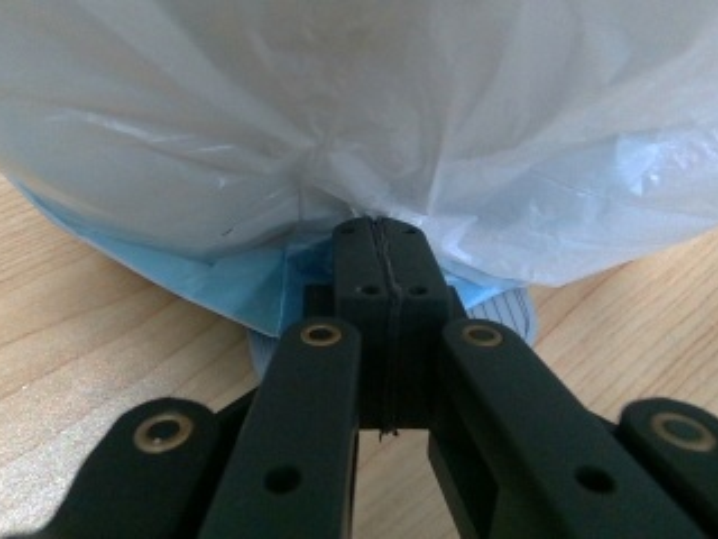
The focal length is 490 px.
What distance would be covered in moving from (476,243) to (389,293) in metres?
0.04

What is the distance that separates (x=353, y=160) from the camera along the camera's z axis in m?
0.09

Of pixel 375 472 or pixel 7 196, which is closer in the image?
pixel 375 472

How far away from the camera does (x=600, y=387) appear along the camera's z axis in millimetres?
123

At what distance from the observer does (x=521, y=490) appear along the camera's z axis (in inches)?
2.07

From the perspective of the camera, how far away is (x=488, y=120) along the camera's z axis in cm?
8.4

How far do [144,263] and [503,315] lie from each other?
0.08 meters

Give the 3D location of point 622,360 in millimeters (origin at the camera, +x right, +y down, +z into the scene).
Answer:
(68, 24, 128)

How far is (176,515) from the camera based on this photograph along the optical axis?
0.05 metres

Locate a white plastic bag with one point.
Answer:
[337, 124]

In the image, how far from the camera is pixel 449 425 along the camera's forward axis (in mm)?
77

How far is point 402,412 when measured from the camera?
0.281ft

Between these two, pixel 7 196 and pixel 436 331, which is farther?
pixel 7 196

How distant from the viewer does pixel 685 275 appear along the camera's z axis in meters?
0.15

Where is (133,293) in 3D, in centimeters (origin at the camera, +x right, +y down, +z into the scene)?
(-5.6, 0.6, 11.7)
